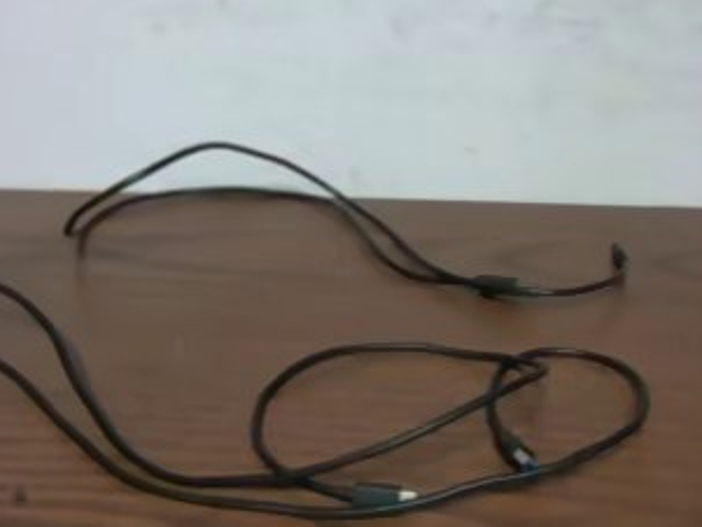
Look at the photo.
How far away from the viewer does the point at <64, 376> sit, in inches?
16.9 inches.
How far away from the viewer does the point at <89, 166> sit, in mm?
643 millimetres.
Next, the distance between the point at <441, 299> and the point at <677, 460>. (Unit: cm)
18.8 centimetres.
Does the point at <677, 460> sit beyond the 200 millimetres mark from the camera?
Yep.
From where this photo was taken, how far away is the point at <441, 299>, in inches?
18.9 inches.
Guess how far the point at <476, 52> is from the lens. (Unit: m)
0.563 metres.
